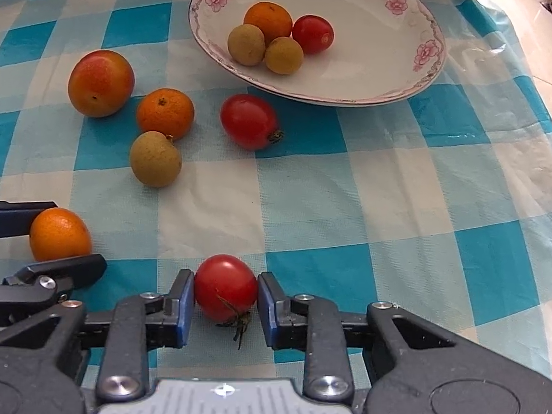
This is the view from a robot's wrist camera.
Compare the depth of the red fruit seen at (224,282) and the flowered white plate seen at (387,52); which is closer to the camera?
the red fruit
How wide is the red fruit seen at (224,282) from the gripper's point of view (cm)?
2.6 cm
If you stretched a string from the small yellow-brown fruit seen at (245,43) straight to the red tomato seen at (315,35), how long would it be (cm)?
5.0 cm
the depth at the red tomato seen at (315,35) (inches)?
8.5 in
